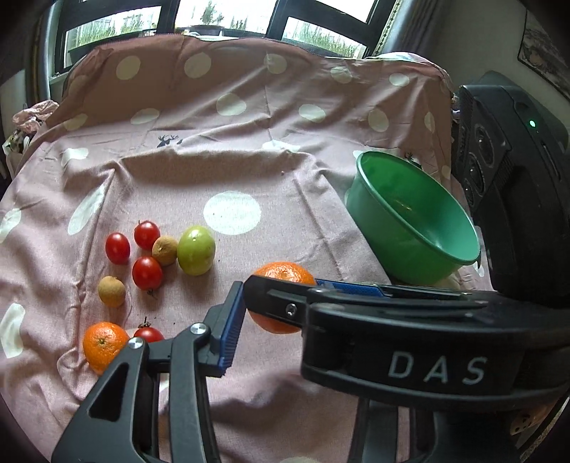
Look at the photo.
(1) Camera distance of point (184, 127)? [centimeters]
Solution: 34.2
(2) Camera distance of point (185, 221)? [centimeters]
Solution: 21.8
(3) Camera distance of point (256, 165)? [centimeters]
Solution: 28.2
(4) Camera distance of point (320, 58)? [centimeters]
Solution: 48.4
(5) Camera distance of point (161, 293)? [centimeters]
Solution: 16.2
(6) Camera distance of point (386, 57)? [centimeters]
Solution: 51.4
